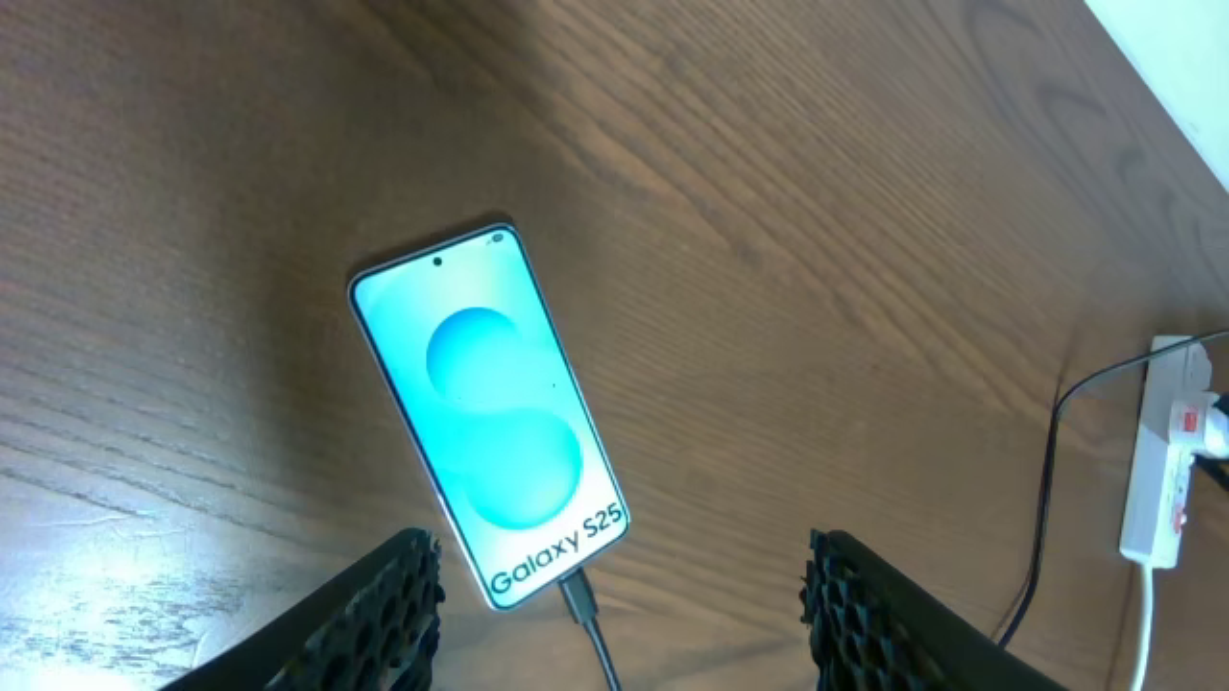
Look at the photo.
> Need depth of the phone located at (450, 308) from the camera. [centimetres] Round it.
24 cm
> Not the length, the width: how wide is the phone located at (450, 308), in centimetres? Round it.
7 cm
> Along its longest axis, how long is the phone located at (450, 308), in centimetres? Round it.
14 cm
